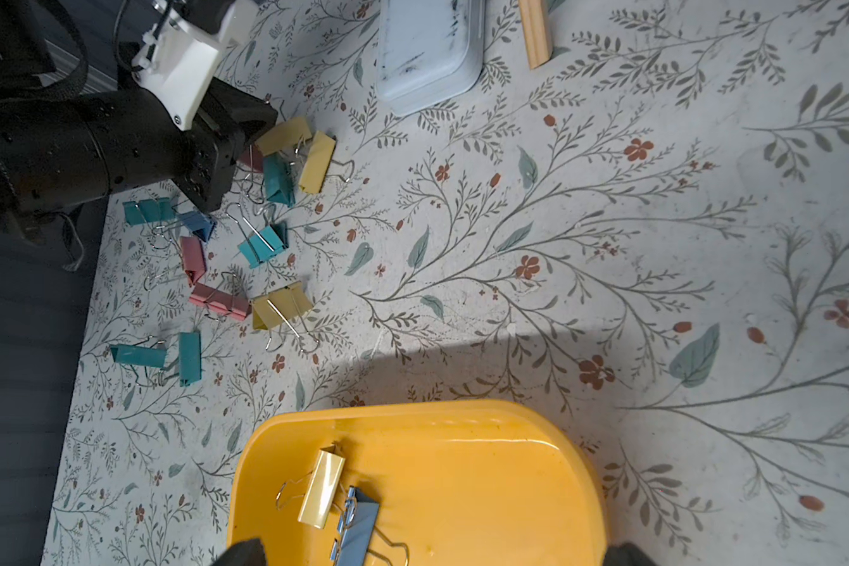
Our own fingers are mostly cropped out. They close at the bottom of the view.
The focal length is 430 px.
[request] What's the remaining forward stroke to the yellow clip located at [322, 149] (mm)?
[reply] About 368 mm
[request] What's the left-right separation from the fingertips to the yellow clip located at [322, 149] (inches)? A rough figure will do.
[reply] Left: 4 in
